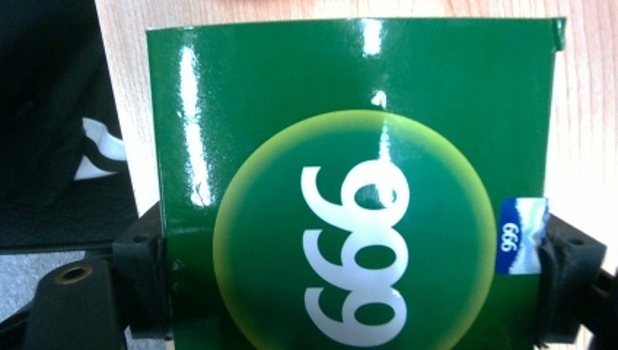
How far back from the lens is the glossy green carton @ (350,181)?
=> It's roughly 6.3 centimetres from the lens.
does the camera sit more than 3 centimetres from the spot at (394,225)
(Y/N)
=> Y
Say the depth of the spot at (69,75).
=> 18.8 centimetres.
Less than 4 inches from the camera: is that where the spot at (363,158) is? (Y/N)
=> Y
